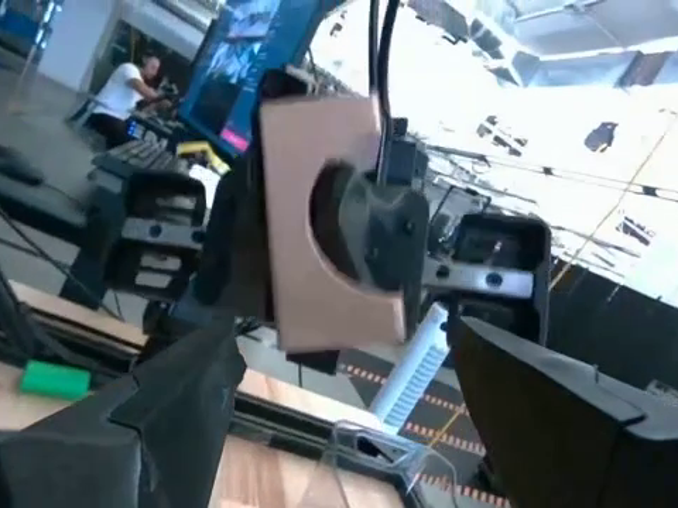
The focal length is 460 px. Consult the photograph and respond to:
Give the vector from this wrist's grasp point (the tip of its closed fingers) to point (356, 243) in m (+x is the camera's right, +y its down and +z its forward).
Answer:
(0.001, -0.022, 0.027)

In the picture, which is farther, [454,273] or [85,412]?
[454,273]

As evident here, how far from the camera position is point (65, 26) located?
4321 millimetres

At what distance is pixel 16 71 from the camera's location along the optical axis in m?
4.389

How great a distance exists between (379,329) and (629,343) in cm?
373.6

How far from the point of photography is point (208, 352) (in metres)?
0.083

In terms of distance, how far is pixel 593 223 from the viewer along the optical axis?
138.93 inches

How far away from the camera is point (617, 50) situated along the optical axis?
3.404 m

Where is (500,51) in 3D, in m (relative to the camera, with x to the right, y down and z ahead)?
(1.294, -1.631, 3.755)

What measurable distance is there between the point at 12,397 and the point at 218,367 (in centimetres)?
46.5

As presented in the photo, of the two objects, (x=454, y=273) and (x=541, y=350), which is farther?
(x=454, y=273)

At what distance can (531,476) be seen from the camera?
79 millimetres

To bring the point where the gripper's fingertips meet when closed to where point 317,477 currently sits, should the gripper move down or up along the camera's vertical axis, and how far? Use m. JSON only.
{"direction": "down", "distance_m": 0.235}

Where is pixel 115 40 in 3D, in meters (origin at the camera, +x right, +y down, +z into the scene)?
(-2.168, -2.070, 4.274)

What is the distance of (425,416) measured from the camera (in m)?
3.280

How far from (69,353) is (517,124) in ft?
13.495

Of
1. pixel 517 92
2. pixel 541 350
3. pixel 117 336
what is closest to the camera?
pixel 541 350

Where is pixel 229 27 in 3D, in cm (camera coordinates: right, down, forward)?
(-27.0, -55.7, 110.6)

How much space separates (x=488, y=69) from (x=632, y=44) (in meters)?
0.973

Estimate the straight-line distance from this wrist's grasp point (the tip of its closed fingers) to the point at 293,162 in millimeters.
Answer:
46

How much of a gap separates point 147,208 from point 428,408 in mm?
3523

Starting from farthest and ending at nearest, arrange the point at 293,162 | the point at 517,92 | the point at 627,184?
1. the point at 517,92
2. the point at 627,184
3. the point at 293,162

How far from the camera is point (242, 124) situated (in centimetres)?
85.7

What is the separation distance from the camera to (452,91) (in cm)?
382.0

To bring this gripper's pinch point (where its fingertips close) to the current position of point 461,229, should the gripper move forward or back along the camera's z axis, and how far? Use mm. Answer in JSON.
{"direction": "forward", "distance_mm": 98}

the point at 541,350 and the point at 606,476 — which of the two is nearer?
the point at 606,476

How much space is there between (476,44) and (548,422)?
415.4 cm
